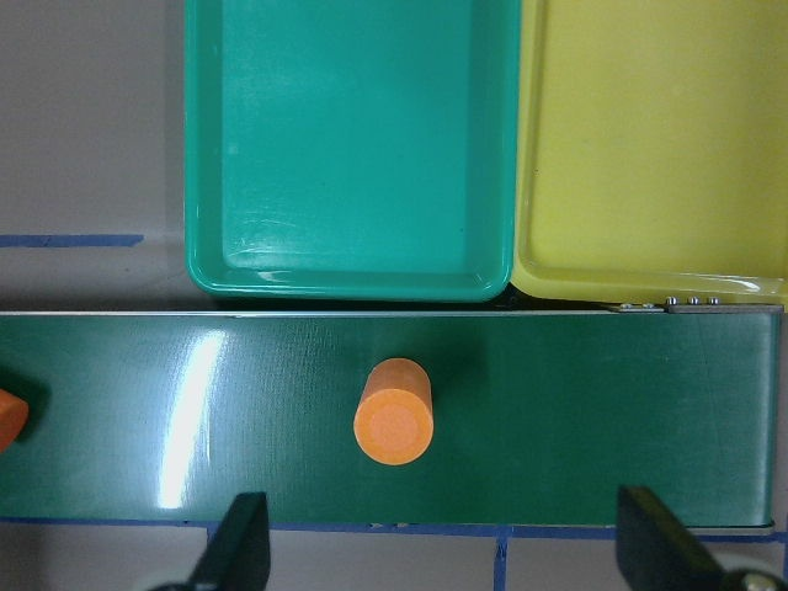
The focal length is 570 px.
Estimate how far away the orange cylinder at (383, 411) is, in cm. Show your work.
Real size: about 4.0 cm
Endpoints: (356, 411), (431, 411)
Apparent size = 431 - 356 = 75 px
Distance = focal length * real size / apparent size = 570 * 4.0 / 75 = 30.4 cm
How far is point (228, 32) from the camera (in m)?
0.448
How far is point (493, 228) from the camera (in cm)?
43.7
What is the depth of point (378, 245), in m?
0.457
